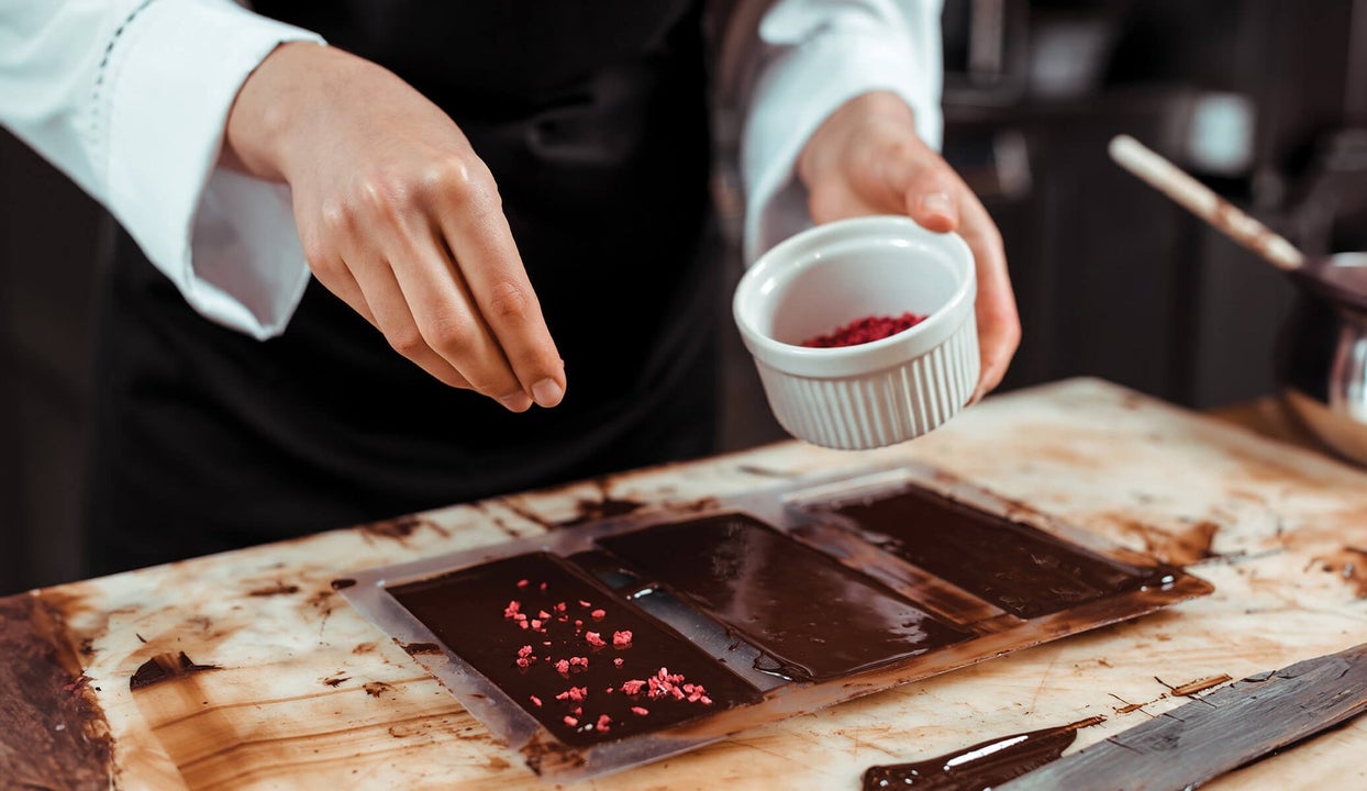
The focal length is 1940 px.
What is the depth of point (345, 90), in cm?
68.1
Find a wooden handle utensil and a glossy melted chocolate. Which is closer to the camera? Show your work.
Wooden handle utensil: pixel (1204, 202), depth ≈ 89.9 cm
Glossy melted chocolate: pixel (782, 595), depth ≈ 72.3 cm
Comparison: 72.3 < 89.9
Answer: glossy melted chocolate
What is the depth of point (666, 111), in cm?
94.7
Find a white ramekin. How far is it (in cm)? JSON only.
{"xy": [845, 296], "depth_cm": 80.2}
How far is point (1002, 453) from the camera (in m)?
0.897
